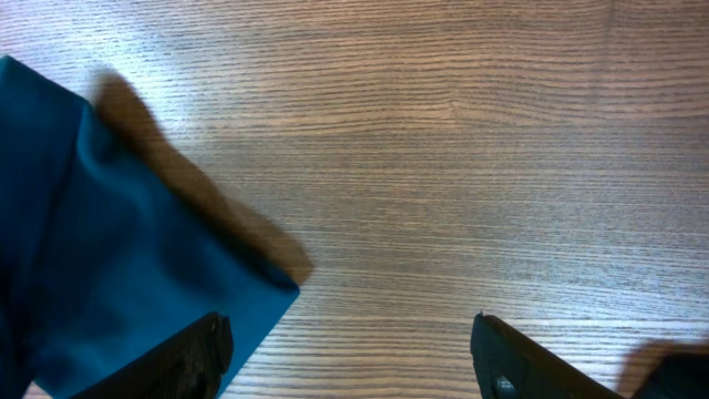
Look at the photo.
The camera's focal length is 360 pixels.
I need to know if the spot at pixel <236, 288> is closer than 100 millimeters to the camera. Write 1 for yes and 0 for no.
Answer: 0
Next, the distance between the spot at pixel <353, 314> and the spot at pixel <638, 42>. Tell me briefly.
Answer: I'd say 218 millimeters.
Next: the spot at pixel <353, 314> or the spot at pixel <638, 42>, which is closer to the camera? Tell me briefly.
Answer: Closer: the spot at pixel <638, 42>
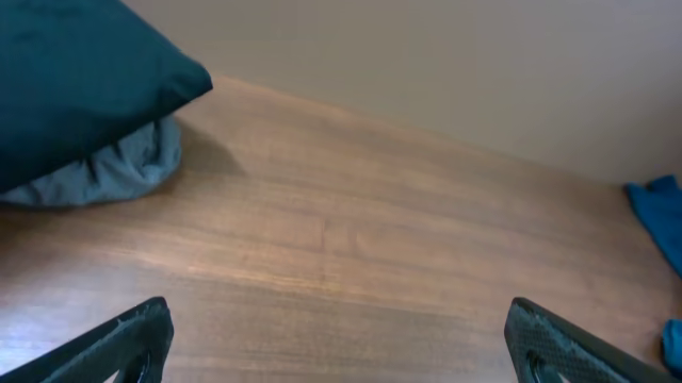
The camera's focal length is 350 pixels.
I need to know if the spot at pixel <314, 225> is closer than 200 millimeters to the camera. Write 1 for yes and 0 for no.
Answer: 0
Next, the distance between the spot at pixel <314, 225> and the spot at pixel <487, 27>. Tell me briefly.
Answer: I'd say 404 millimeters.
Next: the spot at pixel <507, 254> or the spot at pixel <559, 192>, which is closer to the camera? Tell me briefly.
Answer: Closer: the spot at pixel <507, 254>
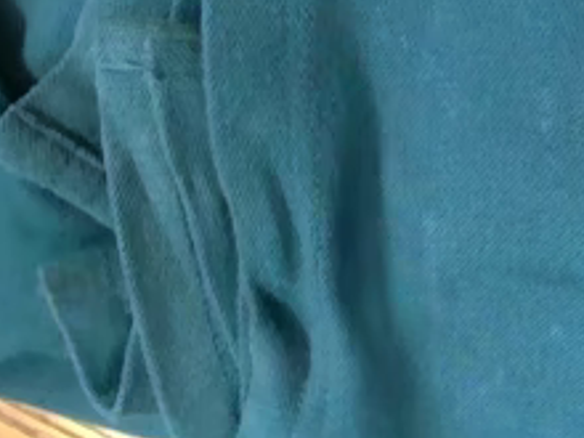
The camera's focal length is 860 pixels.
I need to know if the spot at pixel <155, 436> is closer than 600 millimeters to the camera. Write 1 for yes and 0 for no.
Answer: 1
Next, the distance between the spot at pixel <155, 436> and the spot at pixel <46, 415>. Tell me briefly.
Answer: I'd say 66 millimeters.
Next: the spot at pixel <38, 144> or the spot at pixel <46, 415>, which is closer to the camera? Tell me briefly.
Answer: Closer: the spot at pixel <38, 144>
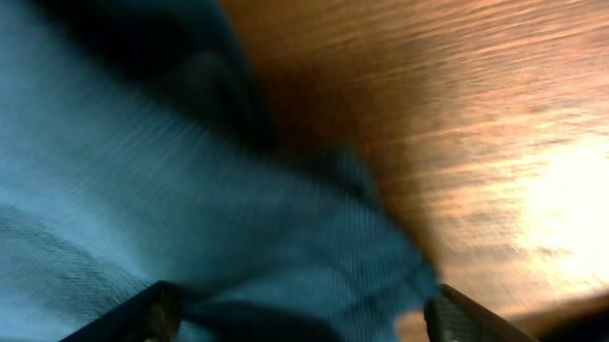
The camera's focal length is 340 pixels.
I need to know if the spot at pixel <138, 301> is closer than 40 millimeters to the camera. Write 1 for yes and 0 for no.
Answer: 0
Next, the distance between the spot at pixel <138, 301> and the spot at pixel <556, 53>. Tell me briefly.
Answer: I'd say 106 millimeters.
